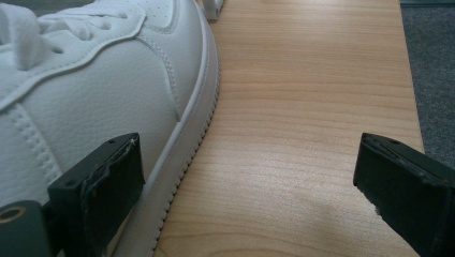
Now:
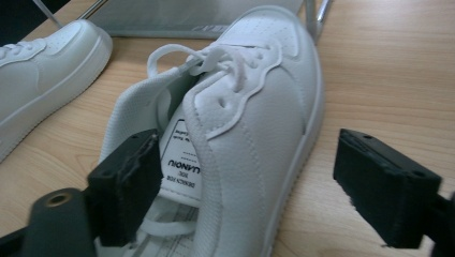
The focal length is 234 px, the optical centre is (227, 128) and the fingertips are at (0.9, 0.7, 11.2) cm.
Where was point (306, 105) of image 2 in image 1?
[177, 86]
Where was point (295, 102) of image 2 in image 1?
[158, 82]
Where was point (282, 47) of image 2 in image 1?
[146, 16]
